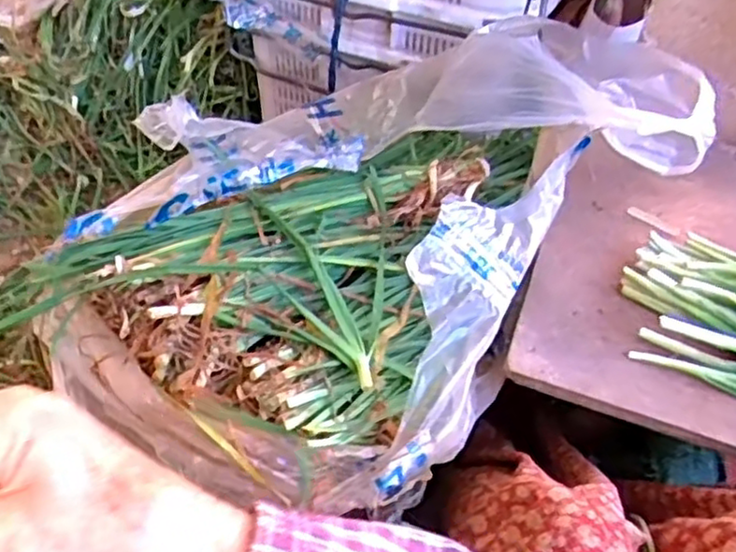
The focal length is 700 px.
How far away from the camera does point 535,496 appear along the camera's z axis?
47.8cm

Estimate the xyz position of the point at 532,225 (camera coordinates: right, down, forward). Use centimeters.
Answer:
(13.6, -4.2, 59.4)

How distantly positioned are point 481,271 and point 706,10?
65.0 cm

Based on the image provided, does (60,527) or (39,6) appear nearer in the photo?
(60,527)

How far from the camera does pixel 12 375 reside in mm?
985

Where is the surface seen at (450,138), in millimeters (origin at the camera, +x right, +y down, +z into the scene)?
(108, -183, 938)

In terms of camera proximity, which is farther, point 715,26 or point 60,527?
point 715,26

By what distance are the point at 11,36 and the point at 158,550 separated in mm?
1570

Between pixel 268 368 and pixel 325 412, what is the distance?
5.2cm

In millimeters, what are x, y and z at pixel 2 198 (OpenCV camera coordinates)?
(-683, -144, 1264)

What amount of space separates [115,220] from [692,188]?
2.083 ft

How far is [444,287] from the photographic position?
0.537 m

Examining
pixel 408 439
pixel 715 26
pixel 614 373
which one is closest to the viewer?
pixel 408 439

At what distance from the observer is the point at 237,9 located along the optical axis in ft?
3.561

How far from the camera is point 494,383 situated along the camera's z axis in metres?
0.597

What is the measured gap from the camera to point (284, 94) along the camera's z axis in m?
1.215

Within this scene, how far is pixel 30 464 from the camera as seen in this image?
21.2cm

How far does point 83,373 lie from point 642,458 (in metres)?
0.517

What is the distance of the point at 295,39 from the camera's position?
1096 millimetres

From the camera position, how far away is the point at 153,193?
0.678 m

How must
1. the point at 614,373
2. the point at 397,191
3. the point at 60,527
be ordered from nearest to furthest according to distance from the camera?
the point at 60,527 → the point at 614,373 → the point at 397,191

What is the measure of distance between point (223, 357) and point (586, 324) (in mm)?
308

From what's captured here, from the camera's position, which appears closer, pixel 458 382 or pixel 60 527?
pixel 60 527
